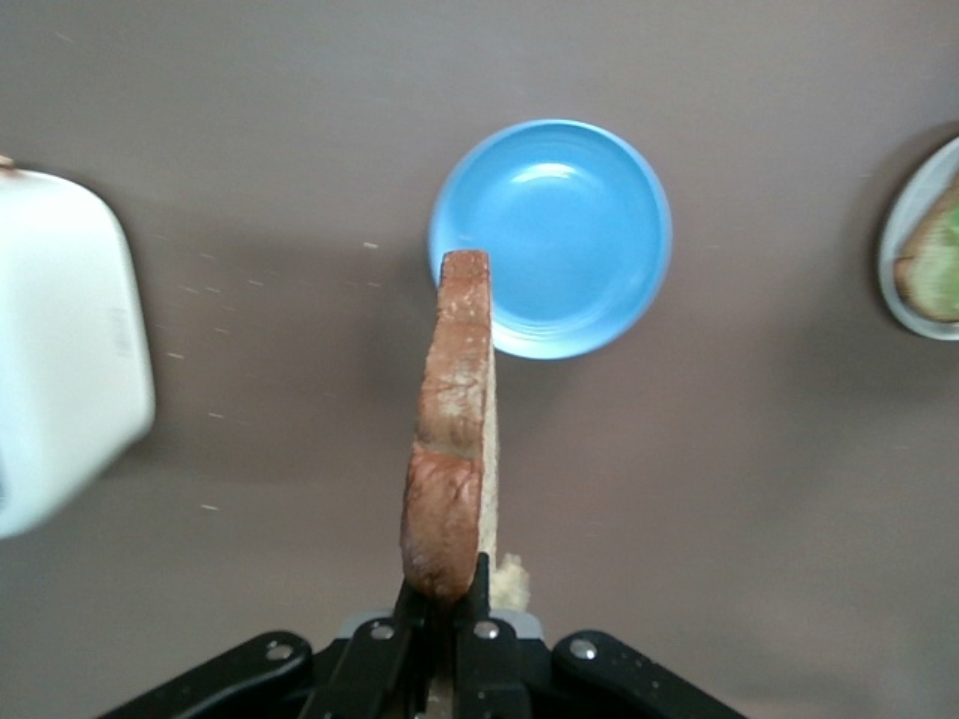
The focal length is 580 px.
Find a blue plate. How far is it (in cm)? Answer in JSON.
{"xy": [564, 205], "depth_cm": 49.0}
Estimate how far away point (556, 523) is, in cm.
61.4
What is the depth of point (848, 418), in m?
0.604
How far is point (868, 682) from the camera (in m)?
0.753
